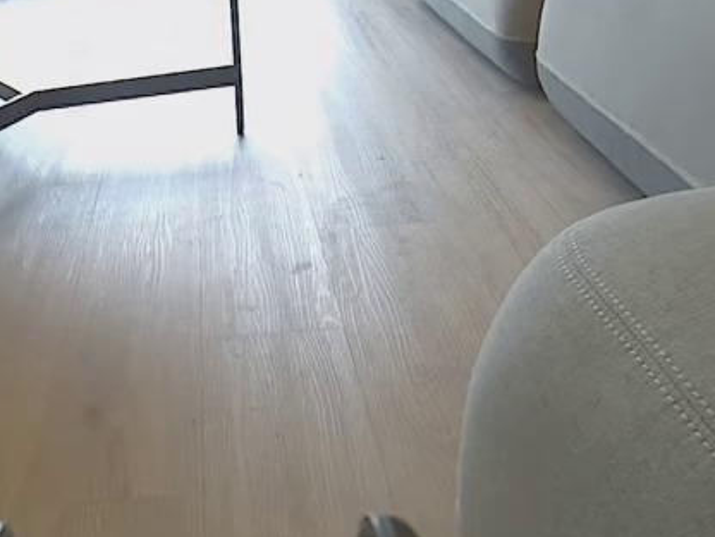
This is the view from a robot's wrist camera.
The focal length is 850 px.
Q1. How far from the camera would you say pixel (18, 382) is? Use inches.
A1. 38.1 inches

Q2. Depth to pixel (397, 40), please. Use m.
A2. 2.206 meters

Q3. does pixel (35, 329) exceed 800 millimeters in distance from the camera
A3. yep

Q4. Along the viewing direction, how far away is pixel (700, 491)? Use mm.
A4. 340 millimeters

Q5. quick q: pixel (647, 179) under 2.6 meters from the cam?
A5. yep

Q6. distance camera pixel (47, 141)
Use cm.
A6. 172.0 centimeters

